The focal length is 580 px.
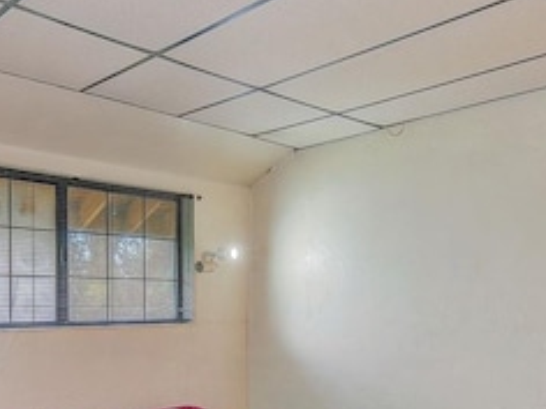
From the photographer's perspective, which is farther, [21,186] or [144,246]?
[144,246]

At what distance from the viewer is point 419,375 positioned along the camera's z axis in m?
3.32

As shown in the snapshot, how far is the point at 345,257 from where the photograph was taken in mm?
3742

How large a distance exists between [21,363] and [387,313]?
2.12 metres

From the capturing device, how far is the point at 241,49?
244 centimetres

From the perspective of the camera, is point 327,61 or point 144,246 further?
point 144,246

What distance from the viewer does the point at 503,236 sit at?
316 centimetres

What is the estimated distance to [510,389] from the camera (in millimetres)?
3013

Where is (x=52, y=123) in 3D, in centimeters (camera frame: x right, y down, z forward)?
(-116, -40, 300)

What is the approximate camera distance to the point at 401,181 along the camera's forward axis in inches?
140

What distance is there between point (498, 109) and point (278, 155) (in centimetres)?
139

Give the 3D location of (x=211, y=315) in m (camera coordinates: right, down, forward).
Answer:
(-0.45, 0.79, 3.98)

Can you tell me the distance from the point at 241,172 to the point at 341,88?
135cm

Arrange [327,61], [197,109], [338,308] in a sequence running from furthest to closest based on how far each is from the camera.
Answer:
[338,308] > [197,109] > [327,61]

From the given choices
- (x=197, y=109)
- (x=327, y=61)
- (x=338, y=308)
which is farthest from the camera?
(x=338, y=308)

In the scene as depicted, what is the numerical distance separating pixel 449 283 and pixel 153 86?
1873mm

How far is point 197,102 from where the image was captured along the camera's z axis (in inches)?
120

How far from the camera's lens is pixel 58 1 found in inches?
78.3

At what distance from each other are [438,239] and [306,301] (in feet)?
3.19

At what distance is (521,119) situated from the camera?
10.5 ft

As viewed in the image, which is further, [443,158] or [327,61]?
[443,158]

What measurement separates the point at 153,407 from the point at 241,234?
143 centimetres

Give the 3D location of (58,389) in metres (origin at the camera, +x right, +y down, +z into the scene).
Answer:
(-1.22, 1.05, 3.04)
